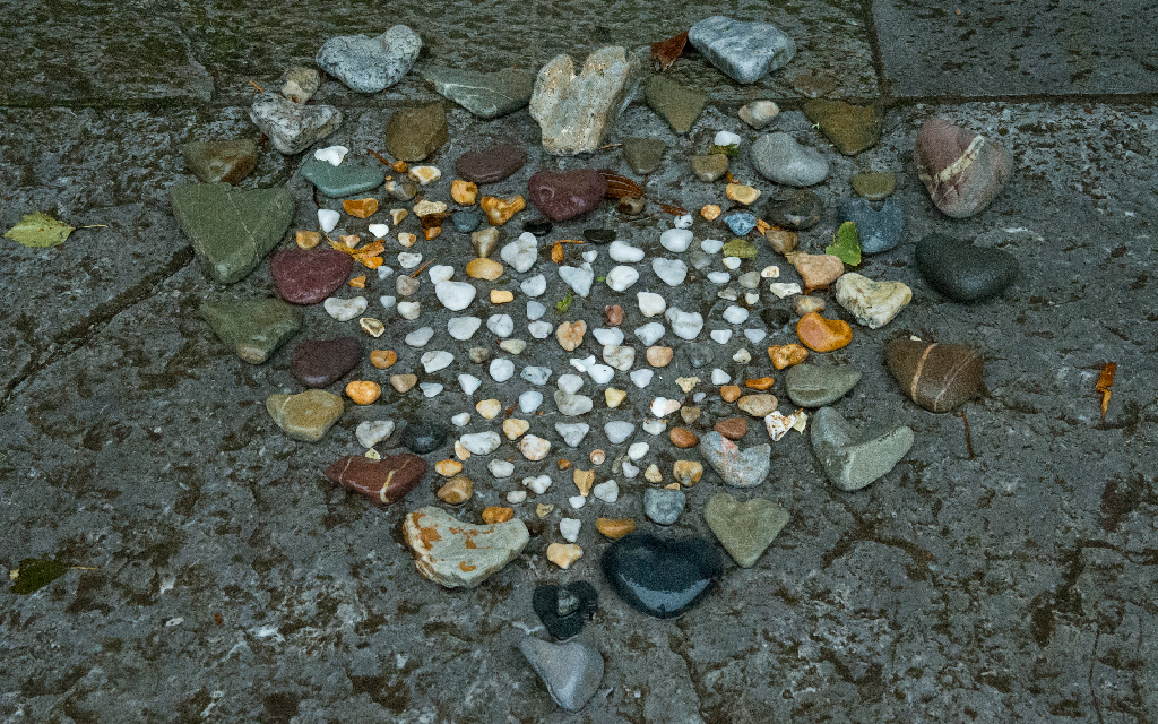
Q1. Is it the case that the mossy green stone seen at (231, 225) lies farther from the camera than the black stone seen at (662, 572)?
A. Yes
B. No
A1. A

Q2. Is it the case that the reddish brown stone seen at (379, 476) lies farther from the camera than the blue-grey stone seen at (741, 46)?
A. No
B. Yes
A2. A

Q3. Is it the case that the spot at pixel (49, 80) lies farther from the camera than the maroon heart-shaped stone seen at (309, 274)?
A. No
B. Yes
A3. B

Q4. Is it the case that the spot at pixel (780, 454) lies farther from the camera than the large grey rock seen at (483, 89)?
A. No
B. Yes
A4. A

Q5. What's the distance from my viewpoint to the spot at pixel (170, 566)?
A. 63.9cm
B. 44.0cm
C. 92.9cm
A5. C

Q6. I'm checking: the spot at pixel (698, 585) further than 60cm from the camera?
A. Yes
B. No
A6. A

